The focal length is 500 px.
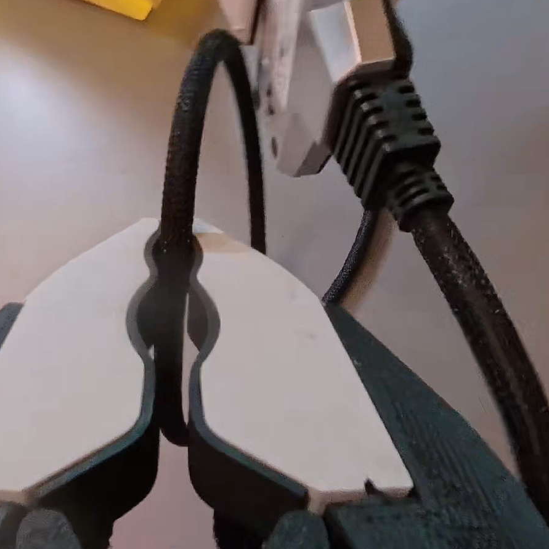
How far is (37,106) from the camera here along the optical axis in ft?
0.924

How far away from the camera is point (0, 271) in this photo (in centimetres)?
25.8

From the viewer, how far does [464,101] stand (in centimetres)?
29.5

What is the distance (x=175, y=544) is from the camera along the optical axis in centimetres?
23.5

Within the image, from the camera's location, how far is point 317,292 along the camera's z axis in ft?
0.876

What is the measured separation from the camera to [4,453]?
0.062 metres

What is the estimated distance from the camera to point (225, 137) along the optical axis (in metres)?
0.284

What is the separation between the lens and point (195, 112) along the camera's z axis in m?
0.118
